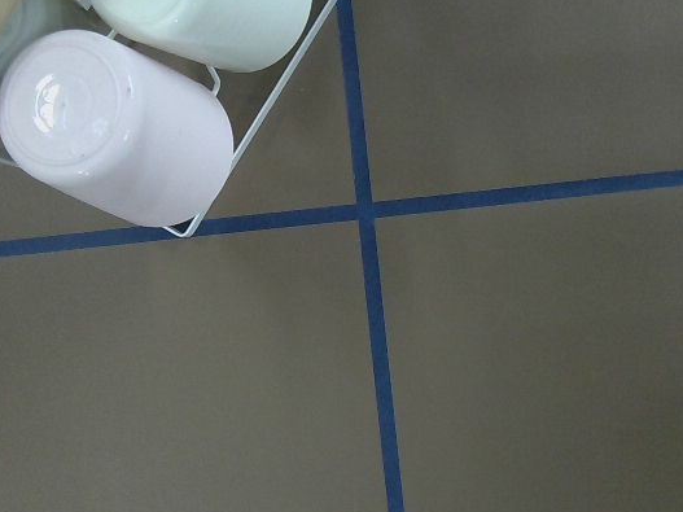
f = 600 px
Query: Estimate the camera's range to pixel <397, 441>.
Result: I'd say 377 millimeters.
Query: Measure how far pixel <150, 406> and pixel <401, 329> are from each other.
Result: It's about 163 millimeters.
Query: distance camera pixel <99, 319>
Result: About 374 millimeters from the camera.
Query: Please determine how far apart pixel <618, 363> and pixel <316, 130> are.
Result: roughly 235 millimeters
Query: Length of the straight line joining pixel <519, 388> and pixel <397, 441>?
Result: Best guess: 82 millimeters.
Query: From the camera, how far is pixel <618, 363>?
Result: 377 millimeters from the camera.
Query: i need the depth for pixel <150, 406>
Result: Looks like 375 millimeters.
Query: Camera distance of pixel <519, 388>?
Result: 377 millimeters.
